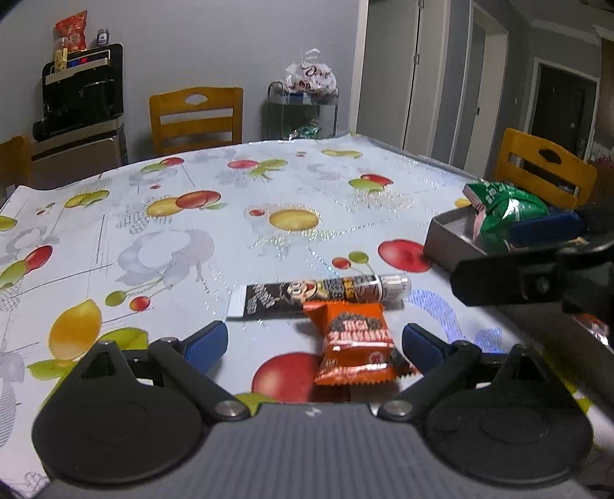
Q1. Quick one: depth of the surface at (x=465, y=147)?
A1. ~9.4 ft

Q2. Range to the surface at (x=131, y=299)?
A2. ~0.6 ft

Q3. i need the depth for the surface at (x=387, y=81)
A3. ~7.3 ft

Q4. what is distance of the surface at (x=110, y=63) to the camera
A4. ~2.5 ft

